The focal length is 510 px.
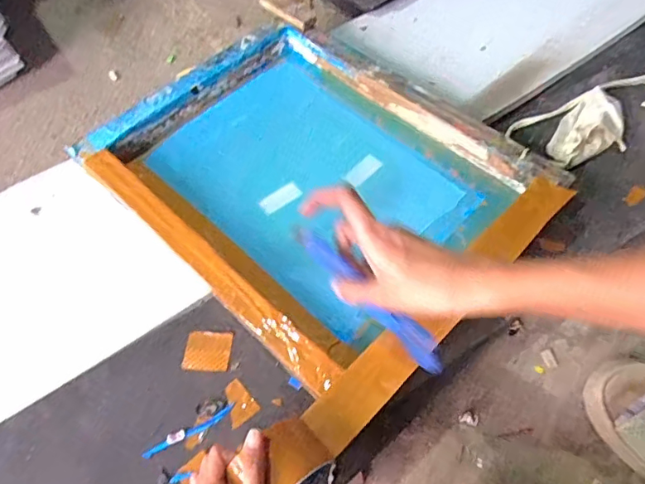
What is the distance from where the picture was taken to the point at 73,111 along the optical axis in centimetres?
76.3

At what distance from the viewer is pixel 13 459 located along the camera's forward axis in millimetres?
467

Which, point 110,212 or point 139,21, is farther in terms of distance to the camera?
point 139,21

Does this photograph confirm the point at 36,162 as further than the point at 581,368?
Yes

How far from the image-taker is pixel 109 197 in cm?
60.6

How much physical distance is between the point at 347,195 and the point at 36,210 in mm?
446

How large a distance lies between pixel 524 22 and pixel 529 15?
0.01 meters

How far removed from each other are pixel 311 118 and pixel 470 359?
0.36 metres

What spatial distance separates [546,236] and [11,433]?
58.3 centimetres

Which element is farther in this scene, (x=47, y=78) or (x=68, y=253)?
(x=47, y=78)

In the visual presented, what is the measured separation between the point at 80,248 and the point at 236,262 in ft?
0.62

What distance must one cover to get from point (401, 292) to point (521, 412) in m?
0.30

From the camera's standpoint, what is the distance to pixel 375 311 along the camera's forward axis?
37.0cm

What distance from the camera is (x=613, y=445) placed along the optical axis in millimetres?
521

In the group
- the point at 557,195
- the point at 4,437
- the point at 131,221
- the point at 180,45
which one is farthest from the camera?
the point at 180,45

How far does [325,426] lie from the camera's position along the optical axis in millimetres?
443

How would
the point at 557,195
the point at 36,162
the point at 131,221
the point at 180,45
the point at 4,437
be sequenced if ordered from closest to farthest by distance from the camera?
the point at 4,437 < the point at 557,195 < the point at 131,221 < the point at 36,162 < the point at 180,45

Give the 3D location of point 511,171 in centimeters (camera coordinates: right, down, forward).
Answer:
(21.5, -8.0, 57.9)

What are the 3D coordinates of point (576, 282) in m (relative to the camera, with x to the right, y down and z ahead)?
(0.152, 0.024, 0.304)

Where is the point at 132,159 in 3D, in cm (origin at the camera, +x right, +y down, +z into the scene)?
(-24.2, -10.5, 64.7)

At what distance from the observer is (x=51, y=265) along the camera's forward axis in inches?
23.21

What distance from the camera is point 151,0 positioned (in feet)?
2.84

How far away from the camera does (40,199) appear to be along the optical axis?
622mm
